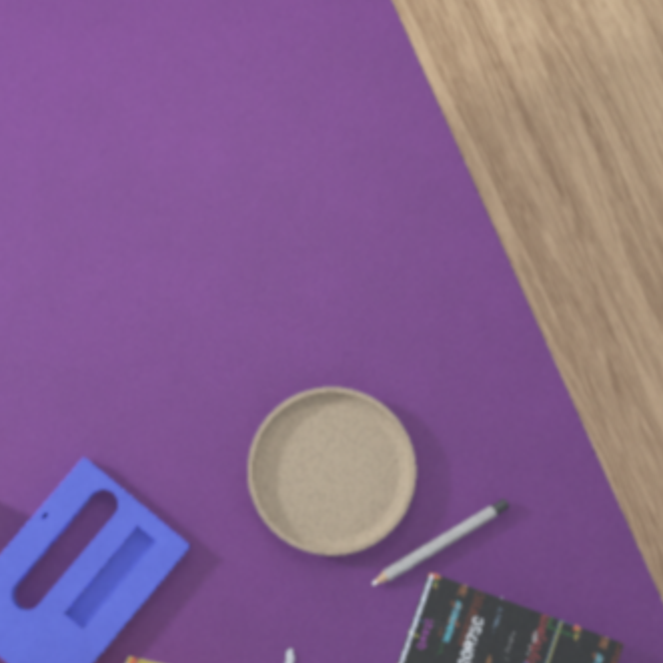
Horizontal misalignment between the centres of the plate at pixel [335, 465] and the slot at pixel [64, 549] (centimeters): 25
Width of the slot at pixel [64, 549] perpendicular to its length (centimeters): 3
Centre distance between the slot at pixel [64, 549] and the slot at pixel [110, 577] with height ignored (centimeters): 5
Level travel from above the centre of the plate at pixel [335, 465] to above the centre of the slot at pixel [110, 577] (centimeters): 22
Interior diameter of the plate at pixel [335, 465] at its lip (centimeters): 14
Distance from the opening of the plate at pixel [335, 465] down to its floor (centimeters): 1
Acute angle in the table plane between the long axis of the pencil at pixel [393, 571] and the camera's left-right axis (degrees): 31
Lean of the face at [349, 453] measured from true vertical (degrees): 90
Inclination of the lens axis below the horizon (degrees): 78
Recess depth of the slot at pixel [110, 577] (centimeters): 1
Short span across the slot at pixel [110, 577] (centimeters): 2
